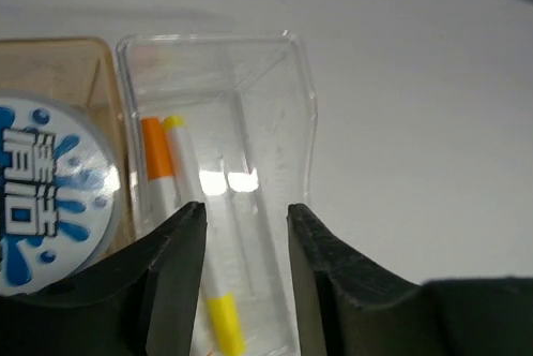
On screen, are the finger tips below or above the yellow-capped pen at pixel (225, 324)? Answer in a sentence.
The finger tips appear above the yellow-capped pen at pixel (225, 324) in the image.
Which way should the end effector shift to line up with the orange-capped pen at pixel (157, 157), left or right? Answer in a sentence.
The lateral correction needed for the orange-capped pen at pixel (157, 157) is to the left.
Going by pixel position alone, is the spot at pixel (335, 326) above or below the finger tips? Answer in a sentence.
In the photo, the spot at pixel (335, 326) is below the finger tips.
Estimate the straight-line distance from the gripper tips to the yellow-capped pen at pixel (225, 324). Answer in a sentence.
The yellow-capped pen at pixel (225, 324) lies roughly 3 inches from the fingertips.
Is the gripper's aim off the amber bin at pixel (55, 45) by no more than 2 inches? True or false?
false
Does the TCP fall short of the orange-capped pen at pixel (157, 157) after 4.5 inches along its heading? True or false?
false
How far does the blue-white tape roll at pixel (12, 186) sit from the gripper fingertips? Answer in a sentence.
The distance from the fingertips to the blue-white tape roll at pixel (12, 186) is 3 inches.
